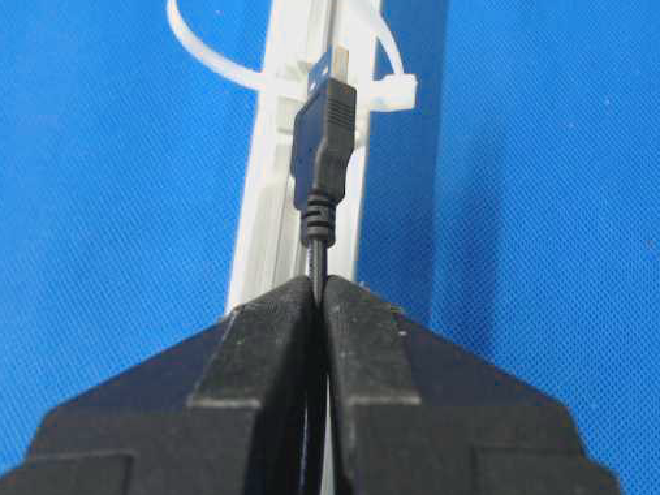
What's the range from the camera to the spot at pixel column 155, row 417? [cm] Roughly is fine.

around 8 cm

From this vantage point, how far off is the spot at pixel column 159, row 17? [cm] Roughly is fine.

around 25 cm

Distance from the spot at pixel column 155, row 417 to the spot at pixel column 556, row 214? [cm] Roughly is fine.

around 18 cm

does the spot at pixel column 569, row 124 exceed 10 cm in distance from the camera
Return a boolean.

true

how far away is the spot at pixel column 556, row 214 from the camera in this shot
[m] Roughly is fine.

around 0.24 m

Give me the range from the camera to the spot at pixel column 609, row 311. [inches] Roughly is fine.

around 9 in

